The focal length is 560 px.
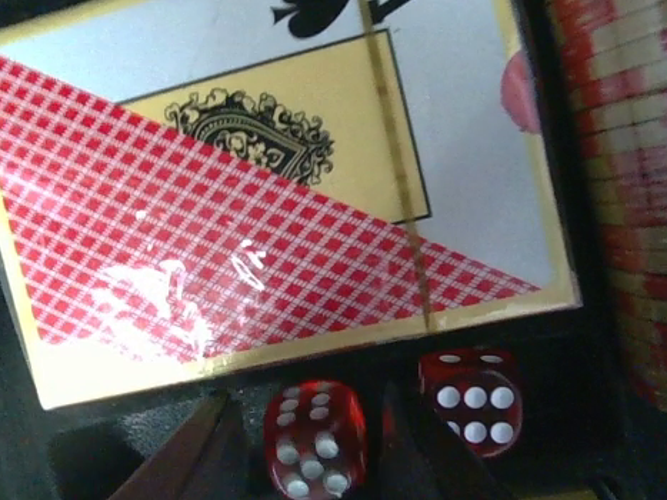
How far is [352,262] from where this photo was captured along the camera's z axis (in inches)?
3.38

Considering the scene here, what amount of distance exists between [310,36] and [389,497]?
7.4 centimetres

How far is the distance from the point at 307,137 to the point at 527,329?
0.154ft

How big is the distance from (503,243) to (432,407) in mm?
29

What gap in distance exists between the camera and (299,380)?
0.104 meters

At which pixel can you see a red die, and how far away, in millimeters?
[314, 443], 91 millimeters

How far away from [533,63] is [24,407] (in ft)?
0.385

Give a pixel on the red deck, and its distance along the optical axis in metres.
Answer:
[250, 220], 0.086 metres

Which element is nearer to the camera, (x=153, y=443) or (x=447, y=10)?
(x=447, y=10)

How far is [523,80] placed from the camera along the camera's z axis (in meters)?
0.081

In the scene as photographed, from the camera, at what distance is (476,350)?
0.097m

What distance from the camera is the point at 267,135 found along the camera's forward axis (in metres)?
0.084

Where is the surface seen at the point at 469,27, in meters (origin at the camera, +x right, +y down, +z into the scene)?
(0.020, -0.032, 0.080)

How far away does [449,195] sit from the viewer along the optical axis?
83 millimetres

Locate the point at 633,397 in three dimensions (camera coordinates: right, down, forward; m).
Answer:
(0.049, 0.024, 0.095)

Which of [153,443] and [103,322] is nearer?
[103,322]

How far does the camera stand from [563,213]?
83mm

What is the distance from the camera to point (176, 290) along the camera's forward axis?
0.089 metres
